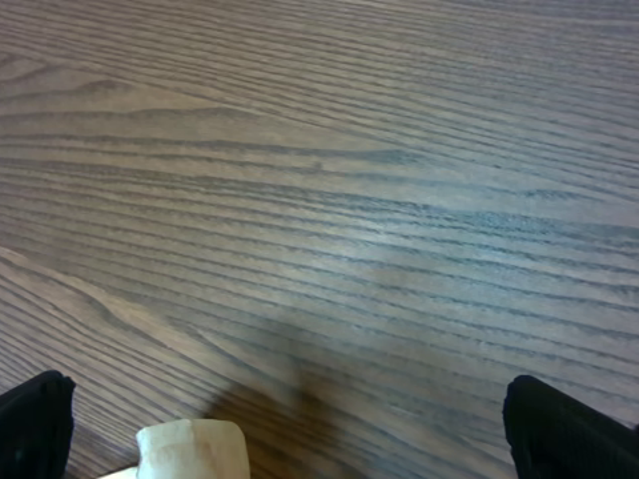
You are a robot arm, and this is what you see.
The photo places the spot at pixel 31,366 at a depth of 24.0cm.
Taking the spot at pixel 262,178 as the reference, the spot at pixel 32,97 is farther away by 3.8cm.
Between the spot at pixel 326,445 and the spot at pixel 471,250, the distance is 11.4cm.
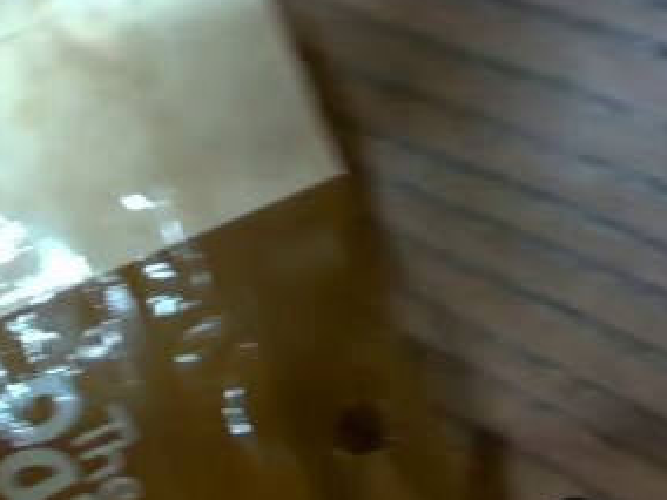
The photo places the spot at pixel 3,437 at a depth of 9.8cm.
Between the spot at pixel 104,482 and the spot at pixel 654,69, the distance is 9.6cm.
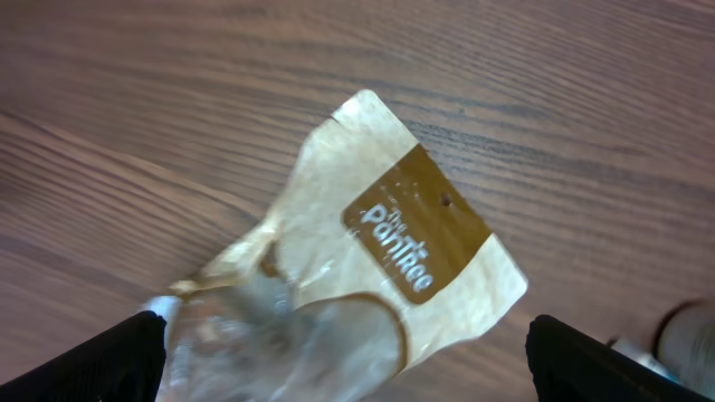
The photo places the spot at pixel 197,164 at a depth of 22.6cm.
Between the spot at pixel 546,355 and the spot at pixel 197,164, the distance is 21.0cm.
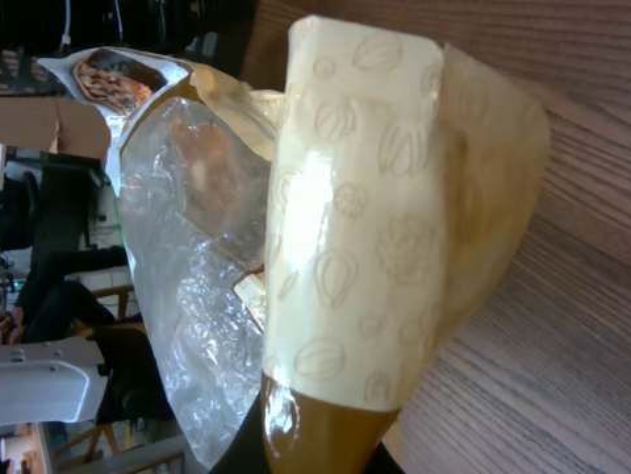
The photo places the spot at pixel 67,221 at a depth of 296.2cm.
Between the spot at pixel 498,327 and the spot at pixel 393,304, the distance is 25.3cm.
